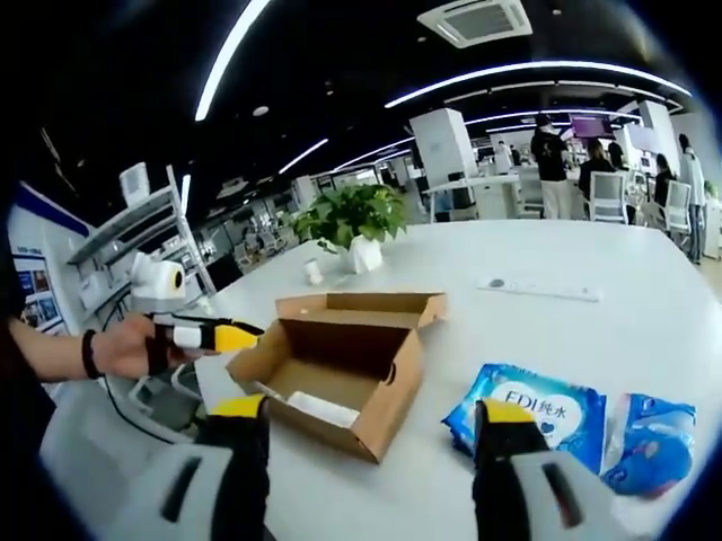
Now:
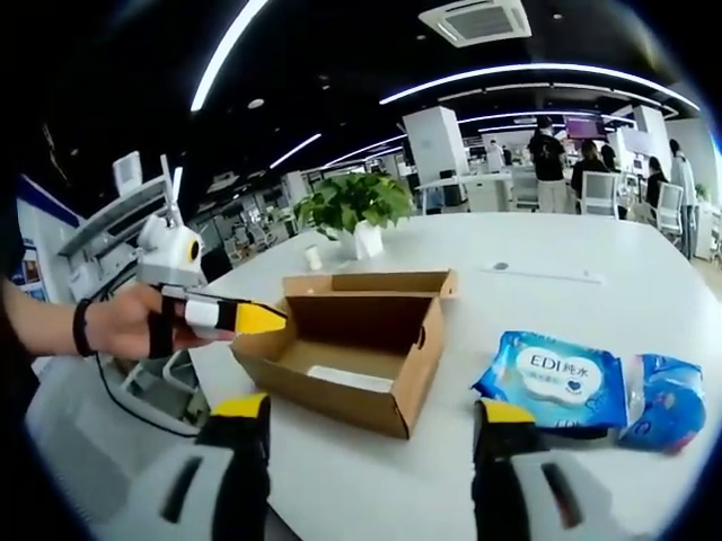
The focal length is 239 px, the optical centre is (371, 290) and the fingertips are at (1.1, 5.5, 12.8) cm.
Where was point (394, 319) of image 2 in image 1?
[376, 345]
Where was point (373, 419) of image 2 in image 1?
[348, 445]
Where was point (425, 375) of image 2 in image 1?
[399, 406]
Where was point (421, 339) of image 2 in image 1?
[391, 375]
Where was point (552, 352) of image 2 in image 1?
[530, 388]
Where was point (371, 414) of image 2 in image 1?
[342, 441]
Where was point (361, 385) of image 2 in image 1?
[327, 417]
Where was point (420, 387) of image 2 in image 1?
[390, 418]
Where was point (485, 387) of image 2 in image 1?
[453, 424]
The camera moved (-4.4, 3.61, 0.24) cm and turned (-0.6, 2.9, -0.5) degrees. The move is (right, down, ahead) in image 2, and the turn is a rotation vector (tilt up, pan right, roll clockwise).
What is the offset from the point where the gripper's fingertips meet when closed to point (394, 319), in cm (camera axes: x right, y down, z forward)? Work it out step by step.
Match in image 1: (376, 345)
Lens distortion: small
With the camera's turn undone = (376, 345) rotated by (0.6, -2.9, 0.5) degrees = (363, 342)
Disparity in x = 363 - 394 = -31 px
Pixels from centre = 363 - 371 = -8 px
Depth = (focal length * move right - pixels from centre * move ahead) / disparity = (239 * (-4.4) - (-8) * 0.24) / (-31) = (-1051.6 - (-1.92)) / (-31) = -1049.68 / (-31) = 33.9 cm
Right of the camera = (x - centre x) * depth / focal length = (394 - 371) * 33.9 / 239 = 3.3 cm
Down from the camera = (y - centre y) * depth / focal length = (319 - 290) * 33.9 / 239 = 4.1 cm
From the fingertips = (right, down, depth) - fingertips = (3.3, 4.1, 33.9) - (1.1, 5.5, 12.8) = (2.2, -1.4, 21.1) cm
Is that point where the fingertips would close? no
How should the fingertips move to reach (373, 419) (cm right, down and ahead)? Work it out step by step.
Match in image 1: (348, 445)
Lens distortion: too large to triangulate
Estimated depth ~ 22.2 cm
Right of the camera ~ 0.2 cm
Down from the camera ~ 13.5 cm
From the fingertips = (right, down, depth) - fingertips = (0.2, 13.5, 22.2) - (1.1, 5.5, 12.8) = (-0.9, 8.0, 9.4) cm
Is that point where the fingertips would close? no
